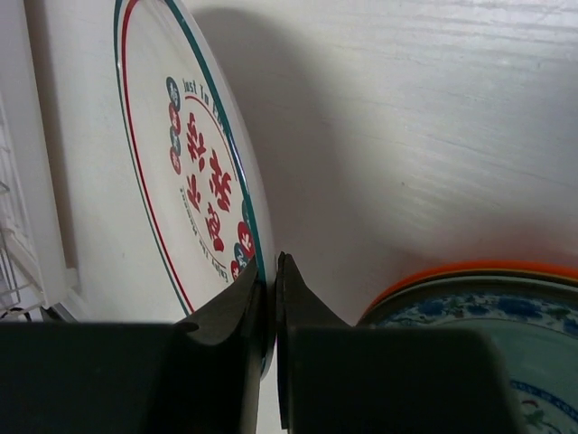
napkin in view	N
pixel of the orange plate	column 488, row 268
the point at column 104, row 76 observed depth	26.2 centimetres
